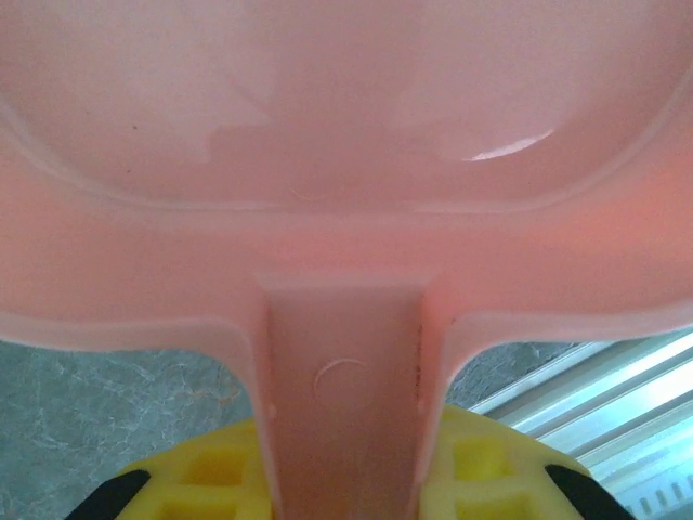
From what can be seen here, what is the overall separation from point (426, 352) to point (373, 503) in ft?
0.10

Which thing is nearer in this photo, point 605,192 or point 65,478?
point 605,192

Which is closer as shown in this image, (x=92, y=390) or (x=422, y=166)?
(x=422, y=166)

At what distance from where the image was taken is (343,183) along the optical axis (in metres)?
0.08

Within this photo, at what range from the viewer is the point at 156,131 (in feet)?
0.25

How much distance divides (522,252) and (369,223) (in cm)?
2.5

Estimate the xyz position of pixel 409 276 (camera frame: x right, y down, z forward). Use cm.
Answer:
(1.0, 0.2, 6.1)

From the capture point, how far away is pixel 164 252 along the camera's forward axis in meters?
0.07

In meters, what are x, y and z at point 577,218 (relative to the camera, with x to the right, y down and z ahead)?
(0.041, -0.007, 0.073)

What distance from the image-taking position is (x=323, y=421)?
0.212 feet

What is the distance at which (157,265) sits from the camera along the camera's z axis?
0.205 feet

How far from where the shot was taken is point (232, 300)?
0.06 m

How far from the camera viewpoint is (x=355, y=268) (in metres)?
0.06

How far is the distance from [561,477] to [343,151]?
0.06 metres

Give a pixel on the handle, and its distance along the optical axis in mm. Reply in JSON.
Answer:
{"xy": [344, 379], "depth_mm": 63}

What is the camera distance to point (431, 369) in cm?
5.9

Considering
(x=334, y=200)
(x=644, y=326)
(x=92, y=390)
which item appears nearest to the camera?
(x=644, y=326)

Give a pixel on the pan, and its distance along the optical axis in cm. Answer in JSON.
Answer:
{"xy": [347, 119], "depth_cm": 7.5}

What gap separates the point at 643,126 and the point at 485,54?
3.0 centimetres
